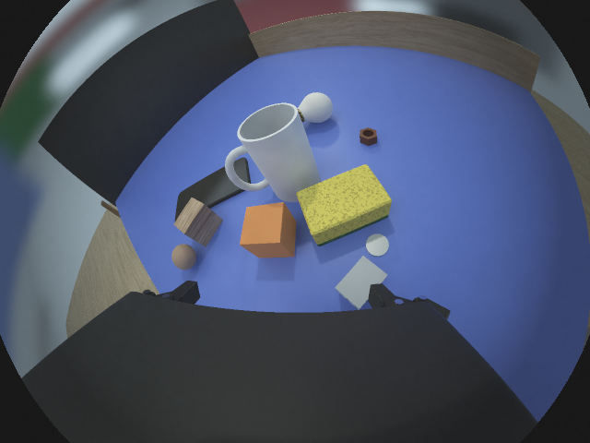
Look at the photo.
Prompt: Nearer to camera: the nut at x=368, y=139, or the sponge at x=344, y=204?
(a) the nut
(b) the sponge
Response: b

Prompt: Who's farther from the camera here, the ball at x=183, y=257 or the cube at x=269, y=231?
(a) the cube
(b) the ball
Response: b

Prompt: What's the range from the camera to the coin at x=377, y=245?
(a) 13 inches
(b) 5 inches
(c) 8 inches
Response: c

Prompt: From the camera, how far is the block at x=359, y=281?
(a) 6 inches
(b) 3 inches
Response: a

Prompt: So how far away from us is the mug at x=276, y=151 in this picture?
(a) 4 inches
(b) 7 inches
Response: b

Prompt: Is the spot at pixel x=273, y=143 set back farther from the camera than the spot at pixel x=182, y=29?
(a) Yes
(b) No
Response: b

